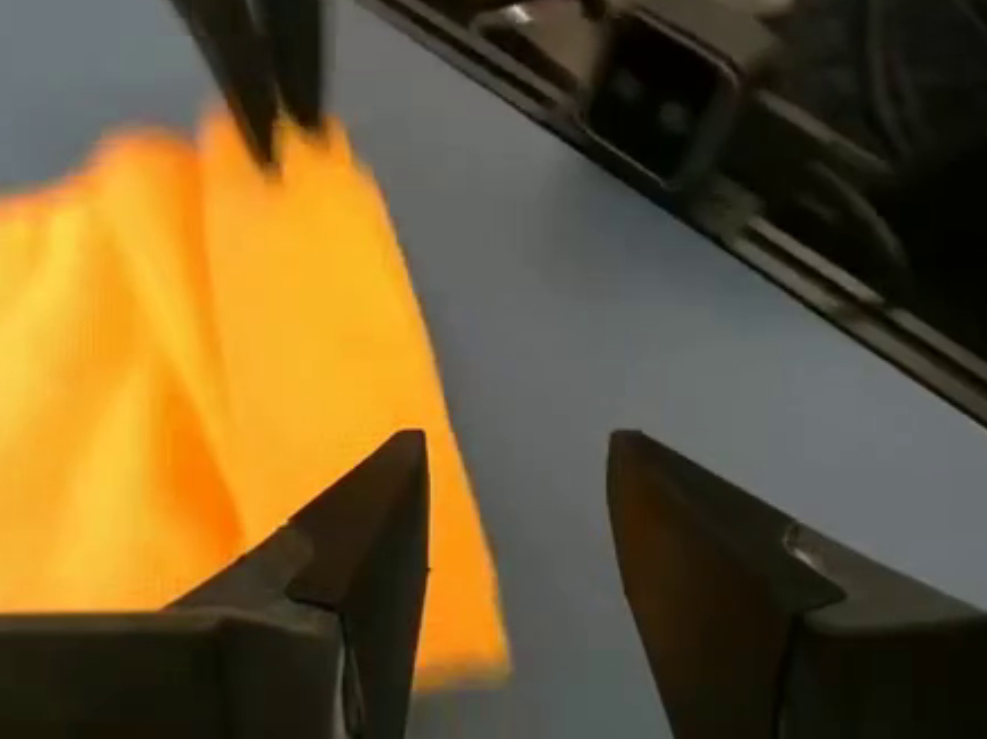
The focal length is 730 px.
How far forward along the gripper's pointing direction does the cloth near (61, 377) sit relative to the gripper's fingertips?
Along where the gripper points, the separation between its tips and the cloth near (61, 377) is 6.4 cm.

